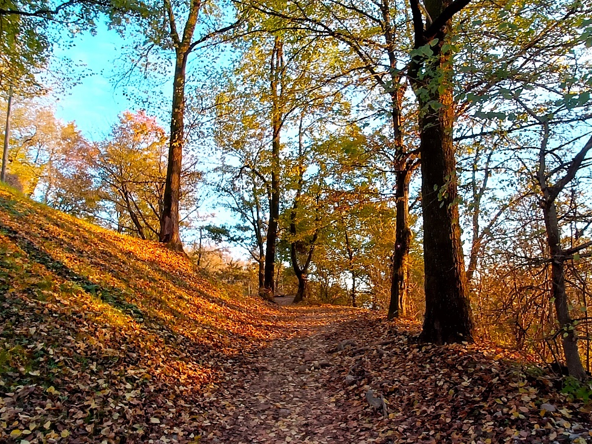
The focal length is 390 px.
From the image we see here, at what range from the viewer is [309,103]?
28.0 feet

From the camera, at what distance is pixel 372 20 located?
8.38 metres

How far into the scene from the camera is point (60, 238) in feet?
27.6

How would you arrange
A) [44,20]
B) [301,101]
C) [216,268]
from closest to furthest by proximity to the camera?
1. [301,101]
2. [44,20]
3. [216,268]

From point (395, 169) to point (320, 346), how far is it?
442 cm

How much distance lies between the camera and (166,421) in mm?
4464

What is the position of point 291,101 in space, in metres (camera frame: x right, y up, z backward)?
(-0.09, 2.68, -8.66)

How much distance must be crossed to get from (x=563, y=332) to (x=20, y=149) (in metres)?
33.9

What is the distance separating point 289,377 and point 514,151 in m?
4.89

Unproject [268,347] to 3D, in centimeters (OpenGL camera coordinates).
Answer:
(-61, -283, -872)

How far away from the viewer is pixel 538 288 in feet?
13.6

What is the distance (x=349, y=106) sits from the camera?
8862 mm

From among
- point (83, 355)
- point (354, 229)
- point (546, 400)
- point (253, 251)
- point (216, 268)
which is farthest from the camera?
point (216, 268)

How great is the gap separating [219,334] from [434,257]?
4949 millimetres

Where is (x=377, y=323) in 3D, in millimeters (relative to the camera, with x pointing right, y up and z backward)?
(1948, -2424, -9294)

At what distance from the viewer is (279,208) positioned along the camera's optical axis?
20.9 m

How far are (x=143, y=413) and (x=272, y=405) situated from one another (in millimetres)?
1808

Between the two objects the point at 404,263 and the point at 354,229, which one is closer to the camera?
the point at 404,263

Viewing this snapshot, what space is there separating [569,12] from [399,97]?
4.39 metres

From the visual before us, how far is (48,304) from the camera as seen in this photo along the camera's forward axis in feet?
17.7

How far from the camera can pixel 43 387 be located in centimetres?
391

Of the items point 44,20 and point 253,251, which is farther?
point 253,251

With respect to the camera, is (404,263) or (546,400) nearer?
(546,400)
